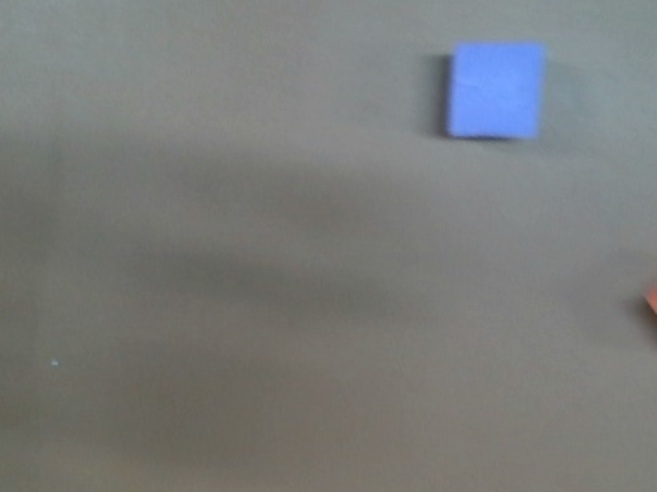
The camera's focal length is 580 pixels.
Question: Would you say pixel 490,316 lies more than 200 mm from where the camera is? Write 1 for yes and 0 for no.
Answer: 1

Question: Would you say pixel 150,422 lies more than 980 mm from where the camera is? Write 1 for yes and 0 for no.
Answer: 0

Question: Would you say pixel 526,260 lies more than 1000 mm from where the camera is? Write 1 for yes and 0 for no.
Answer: 0

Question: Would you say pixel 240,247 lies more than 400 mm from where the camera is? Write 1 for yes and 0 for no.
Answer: 1

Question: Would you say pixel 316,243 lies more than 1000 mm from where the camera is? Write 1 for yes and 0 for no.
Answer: 0

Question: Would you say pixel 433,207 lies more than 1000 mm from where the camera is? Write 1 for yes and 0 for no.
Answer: 0

